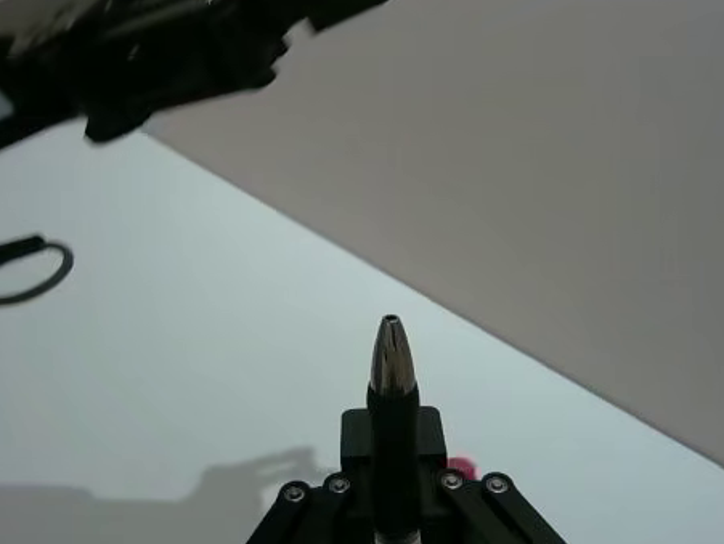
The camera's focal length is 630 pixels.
What is the true 3D distance from the spot at <236, 414> to the spot at <85, 182>?
0.356 meters

What depth would a depth sensor at the camera report for the spot at <601, 223>?
0.422 meters

At what distance from the camera does the pen @ <395, 371> appear?
0.152 meters

When you look at this photo, can you tell me which of the two, the spot at <69, 297> or the spot at <628, 215>, is positioned farther away from the camera that took it?
the spot at <69, 297>

What's farther from the viewpoint: the spot at <236, 414> or the spot at <85, 182>?
the spot at <85, 182>

Give me the depth of the spot at <408, 249>.
0.553 meters

Tell me how far it is between the pen @ <395, 371> and the spot at <408, 249>.
0.405 meters

